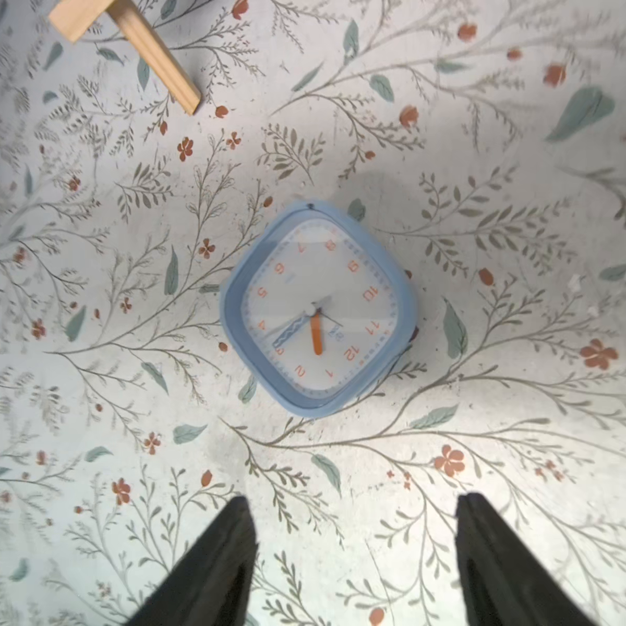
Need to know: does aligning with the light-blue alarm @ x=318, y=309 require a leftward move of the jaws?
yes
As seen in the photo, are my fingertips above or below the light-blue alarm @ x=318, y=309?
below
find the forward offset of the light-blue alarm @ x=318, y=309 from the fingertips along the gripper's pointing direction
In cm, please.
12.5
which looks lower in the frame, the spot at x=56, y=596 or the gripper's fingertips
the spot at x=56, y=596
